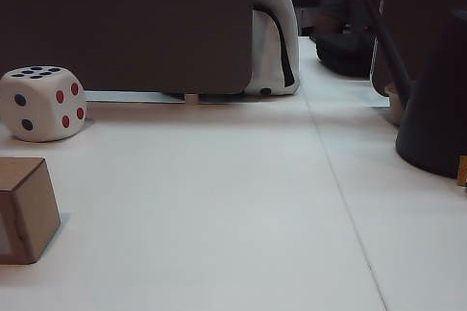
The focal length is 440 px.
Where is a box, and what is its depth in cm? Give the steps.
Location: (7, 217)
Edge pixels: (7, 157), (7, 263)
Size in the image = 263 - 157 = 106 px
Physical size: about 8.9 cm
Distance = focal length * physical size / size in the image = 440 * 8.9 / 106 = 36.9 cm
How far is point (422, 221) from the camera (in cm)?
43.9
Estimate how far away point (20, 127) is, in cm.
57.3
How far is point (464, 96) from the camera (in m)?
0.490
